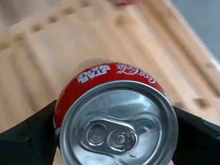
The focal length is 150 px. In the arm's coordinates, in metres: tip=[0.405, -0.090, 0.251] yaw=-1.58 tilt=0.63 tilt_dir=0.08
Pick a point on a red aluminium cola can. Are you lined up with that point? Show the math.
Red aluminium cola can: at (116, 120)
Spot straight below the gripper: (112, 105)
Error right in the picture ≈ 0.000 m
Error up in the picture ≈ -0.011 m
Picture right, in the arm's axes = (cos(yaw), sin(yaw)) = (cos(-1.58), sin(-1.58)) = (-0.009, -1.000)
Picture up, in the arm's axes = (-sin(yaw), cos(yaw)) = (1.000, -0.009)
Move = error right × picture right + error up × picture up = 0.000 × (-0.009, -1.000) + (-0.011) × (1.000, -0.009) = (-0.011, 0.000) m
Target = tip + move = (0.405, -0.090) + (-0.011, 0.000) = (0.394, -0.090) m
Length of the move = √((-0.011)² + 0.000²) = 0.011 m
Lined up (within 0.02 m)? 0.011 < 0.02, so yes
